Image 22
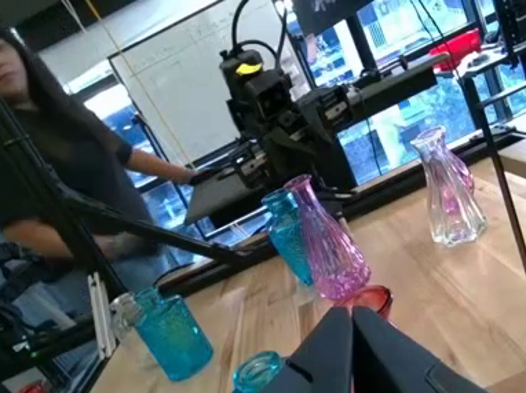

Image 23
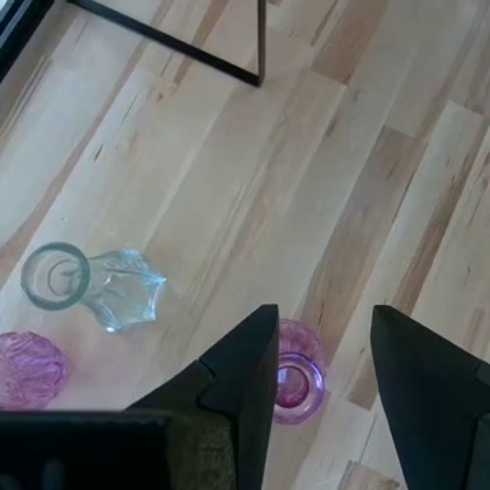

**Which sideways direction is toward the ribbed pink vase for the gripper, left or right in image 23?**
left

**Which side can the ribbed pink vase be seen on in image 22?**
right

